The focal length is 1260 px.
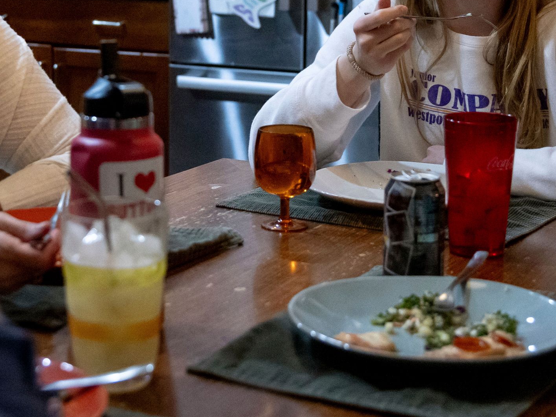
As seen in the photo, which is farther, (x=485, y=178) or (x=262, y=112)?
(x=262, y=112)

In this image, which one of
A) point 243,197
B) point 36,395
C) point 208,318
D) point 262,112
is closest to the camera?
point 36,395

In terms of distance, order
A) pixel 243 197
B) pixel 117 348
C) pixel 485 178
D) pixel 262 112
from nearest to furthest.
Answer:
pixel 117 348
pixel 485 178
pixel 243 197
pixel 262 112

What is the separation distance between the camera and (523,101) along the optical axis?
202 centimetres

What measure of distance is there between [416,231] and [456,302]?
14 cm

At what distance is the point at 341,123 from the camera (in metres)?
2.04

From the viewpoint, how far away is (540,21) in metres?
2.07

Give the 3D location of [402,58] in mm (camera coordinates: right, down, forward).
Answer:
(203, -246, 2087)

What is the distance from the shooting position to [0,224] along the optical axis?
126 centimetres

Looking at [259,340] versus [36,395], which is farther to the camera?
[259,340]

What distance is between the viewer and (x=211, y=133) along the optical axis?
3921 mm

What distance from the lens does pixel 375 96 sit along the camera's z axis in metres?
2.16

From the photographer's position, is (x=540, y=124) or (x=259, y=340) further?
(x=540, y=124)

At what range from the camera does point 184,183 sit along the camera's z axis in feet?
6.16

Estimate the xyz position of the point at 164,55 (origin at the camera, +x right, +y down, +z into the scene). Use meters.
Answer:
(-0.36, -0.49, 3.98)

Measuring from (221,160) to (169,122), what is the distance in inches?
81.6

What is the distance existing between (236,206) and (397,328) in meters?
0.57

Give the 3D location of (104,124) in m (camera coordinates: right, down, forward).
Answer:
(-0.15, -0.07, 1.11)

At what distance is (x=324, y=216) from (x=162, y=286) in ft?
2.01

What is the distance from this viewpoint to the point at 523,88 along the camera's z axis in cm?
202

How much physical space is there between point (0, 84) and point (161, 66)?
2107 mm

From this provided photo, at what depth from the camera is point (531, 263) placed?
149 centimetres

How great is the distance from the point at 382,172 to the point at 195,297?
57 cm
